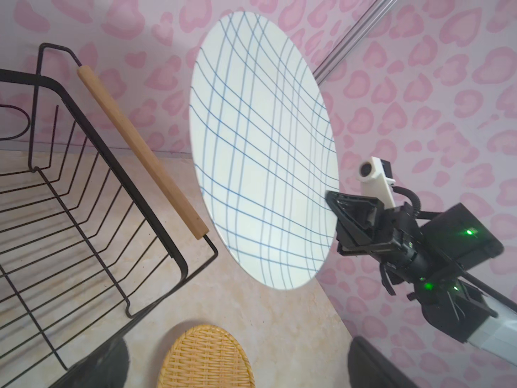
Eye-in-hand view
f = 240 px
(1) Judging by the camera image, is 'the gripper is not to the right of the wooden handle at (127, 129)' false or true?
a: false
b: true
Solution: a
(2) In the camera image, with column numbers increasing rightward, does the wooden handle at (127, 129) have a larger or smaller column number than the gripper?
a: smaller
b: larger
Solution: a
